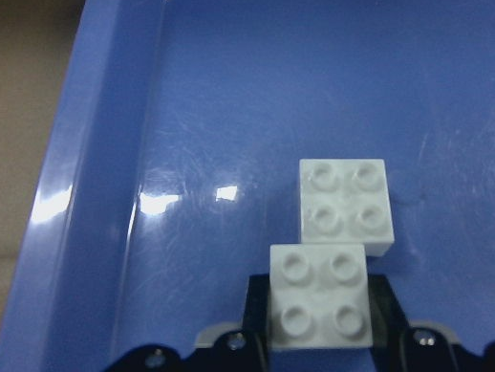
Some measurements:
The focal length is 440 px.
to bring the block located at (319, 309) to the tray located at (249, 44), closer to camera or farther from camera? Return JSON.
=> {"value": "farther"}
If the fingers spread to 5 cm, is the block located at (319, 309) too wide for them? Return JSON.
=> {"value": false}
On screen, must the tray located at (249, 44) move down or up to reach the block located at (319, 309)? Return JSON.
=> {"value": "down"}
